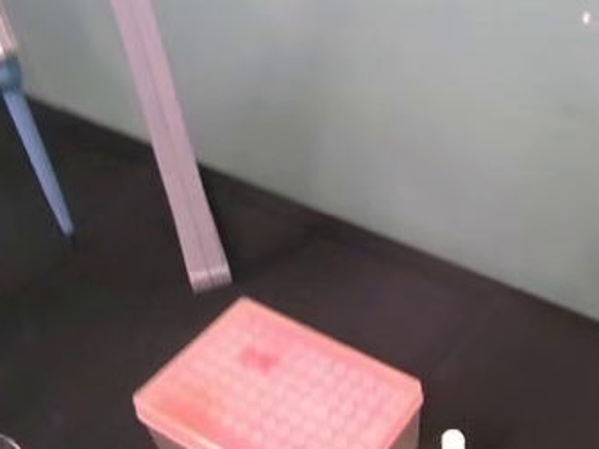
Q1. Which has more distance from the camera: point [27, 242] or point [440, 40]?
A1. Point [440, 40].

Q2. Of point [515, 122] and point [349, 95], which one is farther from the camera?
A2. Point [349, 95].

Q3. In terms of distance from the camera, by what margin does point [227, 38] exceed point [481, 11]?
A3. 25.4 centimeters.

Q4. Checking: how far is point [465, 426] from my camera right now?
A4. 37.0 centimeters.

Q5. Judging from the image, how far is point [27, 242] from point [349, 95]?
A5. 42.5 centimeters.

